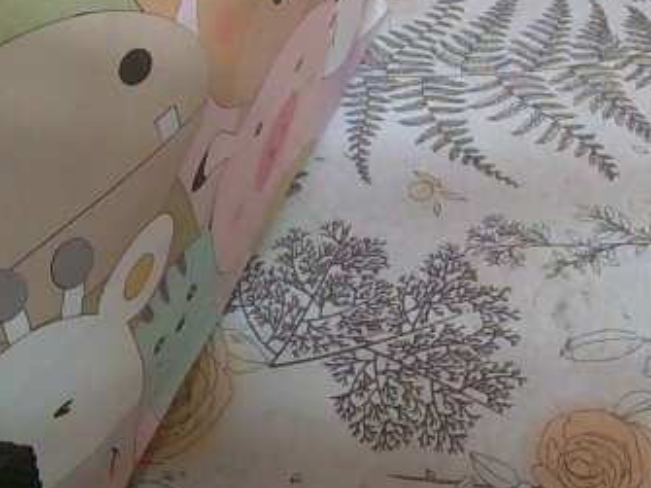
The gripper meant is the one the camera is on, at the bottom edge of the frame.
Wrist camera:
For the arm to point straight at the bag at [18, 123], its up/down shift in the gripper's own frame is 3.8 cm up.
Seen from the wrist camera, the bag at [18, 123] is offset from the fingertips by 5.2 cm to the left.
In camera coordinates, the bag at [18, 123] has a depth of 10.1 cm.
